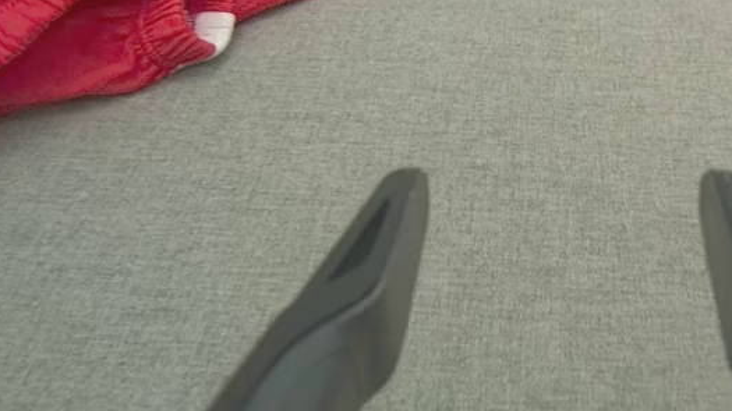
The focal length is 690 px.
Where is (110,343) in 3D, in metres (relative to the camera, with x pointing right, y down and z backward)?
(-0.060, 0.033, -0.187)

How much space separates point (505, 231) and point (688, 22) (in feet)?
0.412

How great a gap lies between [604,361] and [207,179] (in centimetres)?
12.6

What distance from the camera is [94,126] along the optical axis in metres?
0.242

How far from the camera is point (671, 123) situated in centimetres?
20.5

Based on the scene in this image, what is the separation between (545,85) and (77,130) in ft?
0.493

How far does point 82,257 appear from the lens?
8.10 inches

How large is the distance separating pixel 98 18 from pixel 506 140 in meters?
0.141

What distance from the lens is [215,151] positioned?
225 mm

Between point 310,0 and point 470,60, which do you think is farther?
point 310,0

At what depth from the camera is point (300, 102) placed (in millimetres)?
235

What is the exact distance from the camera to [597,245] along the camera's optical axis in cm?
18.0

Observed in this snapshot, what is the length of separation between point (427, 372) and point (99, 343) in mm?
80

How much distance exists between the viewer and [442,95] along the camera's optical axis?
0.228 metres

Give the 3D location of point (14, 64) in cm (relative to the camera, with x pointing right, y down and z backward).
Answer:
(-10.7, -4.5, -24.0)

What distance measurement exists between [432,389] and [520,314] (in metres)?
0.028

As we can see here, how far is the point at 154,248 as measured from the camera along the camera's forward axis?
203mm

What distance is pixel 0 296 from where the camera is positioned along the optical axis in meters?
0.202

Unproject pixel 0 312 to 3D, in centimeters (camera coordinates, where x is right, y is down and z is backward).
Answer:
(-8.9, 2.6, -19.9)
